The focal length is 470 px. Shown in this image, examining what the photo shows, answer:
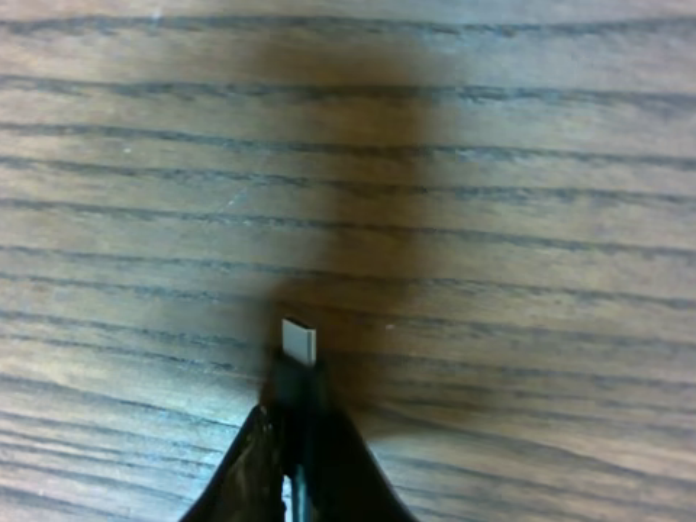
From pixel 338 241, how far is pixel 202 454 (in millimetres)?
56

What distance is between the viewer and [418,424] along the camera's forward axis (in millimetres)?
99

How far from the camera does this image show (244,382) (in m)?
0.10

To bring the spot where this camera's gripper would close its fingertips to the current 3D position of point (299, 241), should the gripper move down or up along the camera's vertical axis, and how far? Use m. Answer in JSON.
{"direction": "up", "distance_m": 0.038}

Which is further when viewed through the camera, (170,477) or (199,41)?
(170,477)

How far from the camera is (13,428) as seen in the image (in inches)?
3.87

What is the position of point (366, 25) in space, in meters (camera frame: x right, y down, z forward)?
(0.003, -0.039, 0.077)

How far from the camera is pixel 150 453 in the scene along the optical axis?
10.0 centimetres

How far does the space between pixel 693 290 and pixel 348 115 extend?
7.1 centimetres

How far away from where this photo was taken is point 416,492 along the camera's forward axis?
0.10 meters

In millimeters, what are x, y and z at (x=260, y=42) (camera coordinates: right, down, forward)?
(-15, -36, 77)

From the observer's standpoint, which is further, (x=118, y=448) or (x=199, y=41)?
(x=118, y=448)

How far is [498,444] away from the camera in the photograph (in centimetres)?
10.0

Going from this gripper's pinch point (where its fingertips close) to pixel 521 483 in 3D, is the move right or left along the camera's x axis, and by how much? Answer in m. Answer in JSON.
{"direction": "right", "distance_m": 0.044}

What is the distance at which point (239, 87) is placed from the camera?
0.08 meters

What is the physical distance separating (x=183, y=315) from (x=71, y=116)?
42mm

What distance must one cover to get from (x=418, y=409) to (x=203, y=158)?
65 millimetres

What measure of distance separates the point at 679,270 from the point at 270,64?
0.08 metres

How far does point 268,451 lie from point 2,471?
76 mm

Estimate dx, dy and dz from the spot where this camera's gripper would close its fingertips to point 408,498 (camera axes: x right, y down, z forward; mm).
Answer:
(21, 18, 9)

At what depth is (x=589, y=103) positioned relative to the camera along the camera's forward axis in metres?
0.08

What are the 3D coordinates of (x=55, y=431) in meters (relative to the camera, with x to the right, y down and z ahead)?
(-0.064, 0.038, 0.099)

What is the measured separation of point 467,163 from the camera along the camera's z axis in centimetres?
8.4

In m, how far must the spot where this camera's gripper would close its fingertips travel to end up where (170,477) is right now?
0.04
